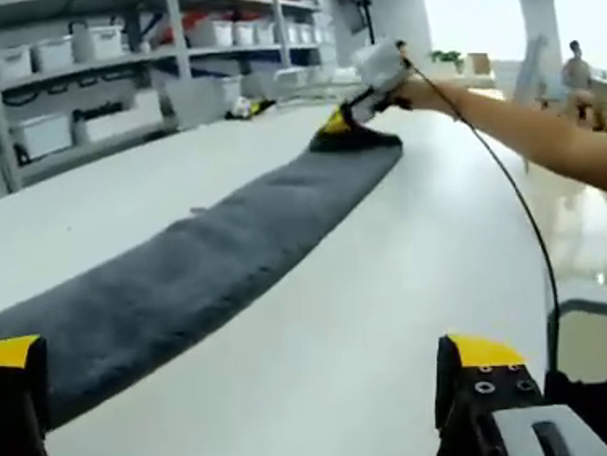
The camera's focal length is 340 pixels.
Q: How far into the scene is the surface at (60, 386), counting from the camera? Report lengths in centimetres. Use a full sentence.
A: The z-distance from the camera to the surface at (60, 386) is 17.0 cm.
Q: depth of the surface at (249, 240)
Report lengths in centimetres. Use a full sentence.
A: Seen from the camera, the surface at (249, 240) lies at a depth of 35.3 cm.
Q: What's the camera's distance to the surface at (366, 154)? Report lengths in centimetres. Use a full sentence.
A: From where the picture was taken, the surface at (366, 154) is about 59.2 cm away.
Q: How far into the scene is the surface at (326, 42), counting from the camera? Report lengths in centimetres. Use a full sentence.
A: The camera sees the surface at (326, 42) at a depth of 461.0 cm.
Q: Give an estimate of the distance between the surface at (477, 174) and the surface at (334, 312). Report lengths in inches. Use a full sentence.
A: As the crow flies, the surface at (477, 174) to the surface at (334, 312) is 14.3 in.
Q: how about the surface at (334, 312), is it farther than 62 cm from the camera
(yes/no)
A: No.
